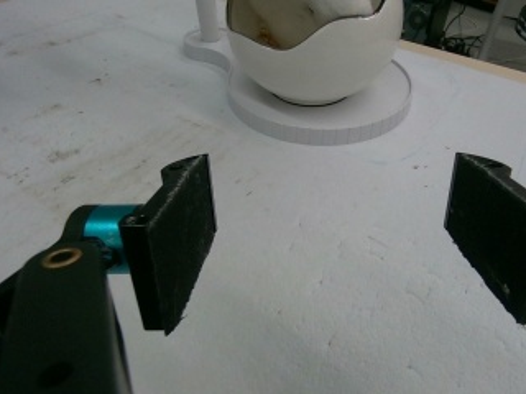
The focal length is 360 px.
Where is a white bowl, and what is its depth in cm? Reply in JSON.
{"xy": [316, 73], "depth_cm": 24.5}
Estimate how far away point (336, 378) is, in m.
0.158
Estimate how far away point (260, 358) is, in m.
0.163
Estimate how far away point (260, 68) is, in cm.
25.6
